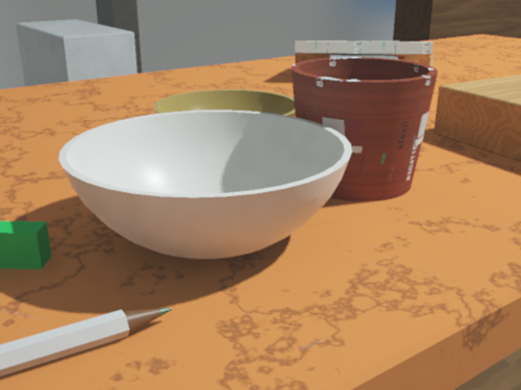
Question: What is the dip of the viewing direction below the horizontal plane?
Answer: 22°.

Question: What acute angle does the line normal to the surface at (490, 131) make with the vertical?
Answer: 90°.

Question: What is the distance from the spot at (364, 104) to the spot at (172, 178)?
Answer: 10 cm.

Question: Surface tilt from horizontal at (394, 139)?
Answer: 83°.

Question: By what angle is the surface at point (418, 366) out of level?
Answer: 90°.

